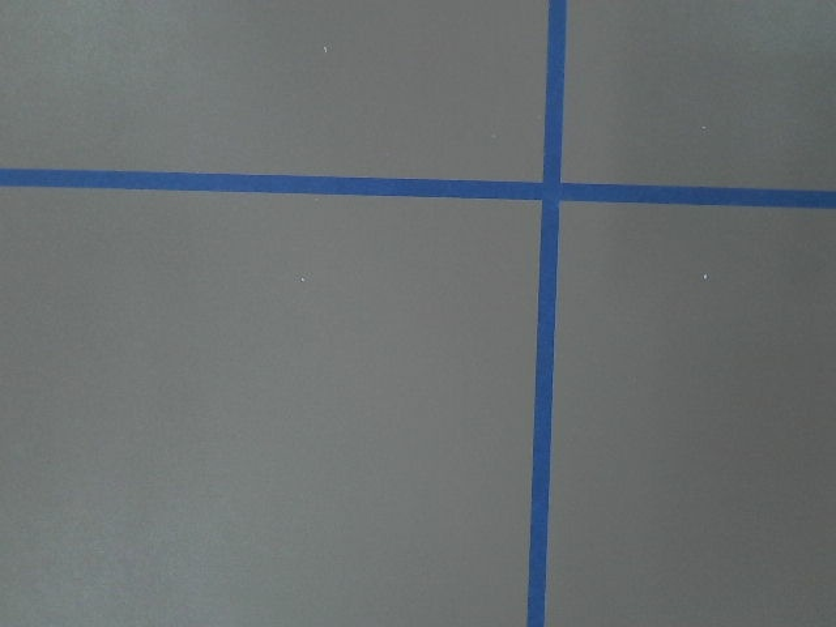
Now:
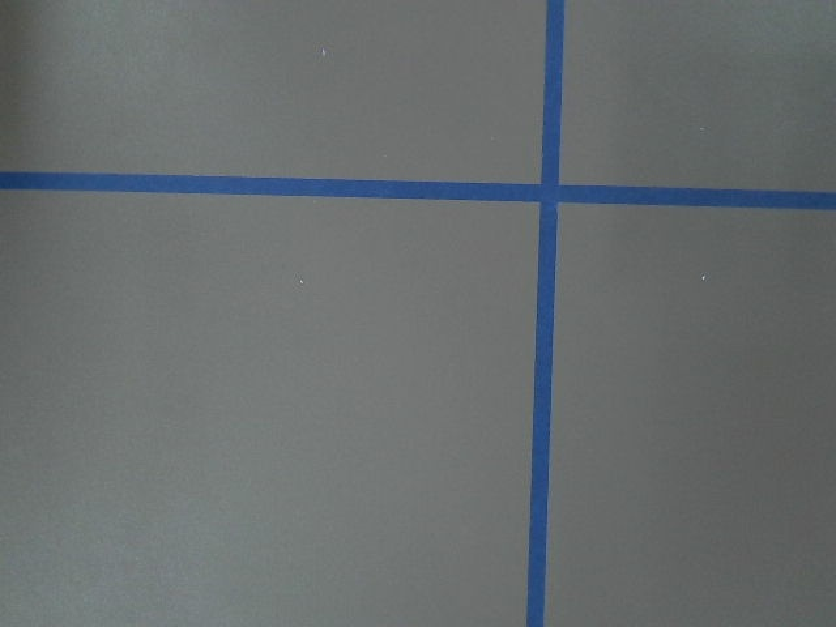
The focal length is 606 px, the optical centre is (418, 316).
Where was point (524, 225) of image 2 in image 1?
[526, 223]
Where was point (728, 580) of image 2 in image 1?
[728, 579]
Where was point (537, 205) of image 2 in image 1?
[539, 204]
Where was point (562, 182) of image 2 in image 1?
[564, 180]
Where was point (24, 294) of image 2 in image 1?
[24, 291]
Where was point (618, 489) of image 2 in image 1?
[619, 487]
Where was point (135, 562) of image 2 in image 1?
[135, 560]
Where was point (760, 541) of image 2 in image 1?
[761, 540]
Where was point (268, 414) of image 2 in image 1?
[269, 412]
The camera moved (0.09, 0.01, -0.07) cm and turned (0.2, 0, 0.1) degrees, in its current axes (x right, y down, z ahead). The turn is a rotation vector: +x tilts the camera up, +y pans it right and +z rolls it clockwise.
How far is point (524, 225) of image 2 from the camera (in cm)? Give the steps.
In image 1: (526, 223)
Lens distortion: small
Corrected for the turn = (526, 223) rotated by (-0.2, 0, -0.1) degrees = (526, 225)
Shift in x = 526 - 524 = 2 px, too small to triangulate
Depth ≈ 34.9 cm
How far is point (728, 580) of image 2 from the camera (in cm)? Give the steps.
In image 1: (728, 579)
Lens distortion: small
Corrected for the turn = (728, 579) rotated by (-0.2, 0, -0.1) degrees = (729, 581)
Shift in x = 729 - 728 = 1 px, too small to triangulate
Depth ≈ 35.6 cm
